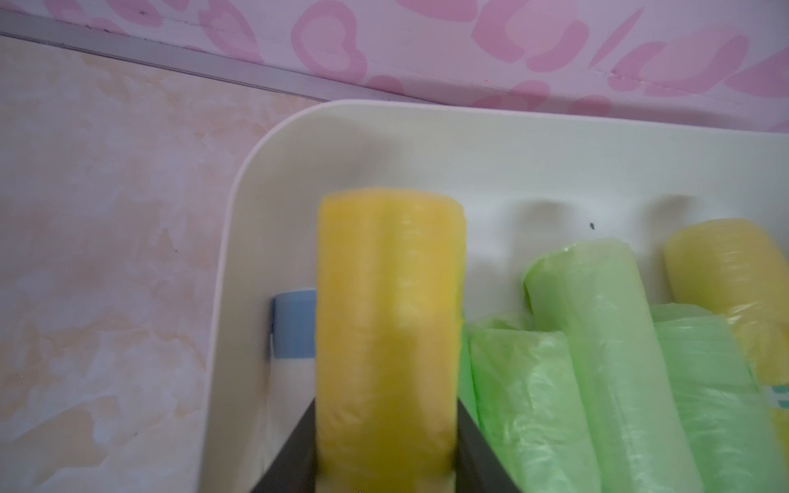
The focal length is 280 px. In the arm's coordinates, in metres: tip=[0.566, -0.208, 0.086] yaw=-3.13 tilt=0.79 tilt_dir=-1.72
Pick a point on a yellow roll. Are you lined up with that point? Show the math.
Yellow roll: pixel (376, 346)
Spot straight below the gripper: (386, 401)
Error right in the image ~ -0.009 m
Error up in the image ~ 0.017 m
Image right, in the arm's axes = (cos(yaw), sin(yaw)) = (cos(-3.13), sin(-3.13)) = (-1.000, -0.012)
Image up, in the arm's axes = (-sin(yaw), cos(yaw)) = (0.012, -1.000)
Move = error right * image right + error up * image up = -0.009 * (-1.000, -0.012) + 0.017 * (0.012, -1.000) = (0.009, -0.017) m
New position = tip + move = (0.566, -0.208) + (0.009, -0.017) = (0.575, -0.225) m
Length of the move = sqrt(0.009**2 + (-0.017)**2) = 0.019 m
Lined up (within 0.02 m)? 0.019 < 0.02, so yes
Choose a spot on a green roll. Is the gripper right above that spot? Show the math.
Green roll: pixel (584, 288)
Spot straight below the gripper: (386, 401)
Error right in the image ~ 0.110 m
Error up in the image ~ 0.043 m
Image right, in the arm's axes = (cos(yaw), sin(yaw)) = (cos(-3.13), sin(-3.13)) = (-1.000, -0.012)
Image up, in the arm's axes = (-sin(yaw), cos(yaw)) = (0.012, -1.000)
Move = error right * image right + error up * image up = 0.110 * (-1.000, -0.012) + 0.043 * (0.012, -1.000) = (-0.109, -0.044) m
New position = tip + move = (0.566, -0.208) + (-0.109, -0.044) = (0.457, -0.252) m
Length of the move = sqrt((-0.109)**2 + (-0.044)**2) = 0.118 m
Lined up (within 0.02 m)? 0.118 >= 0.02, so no
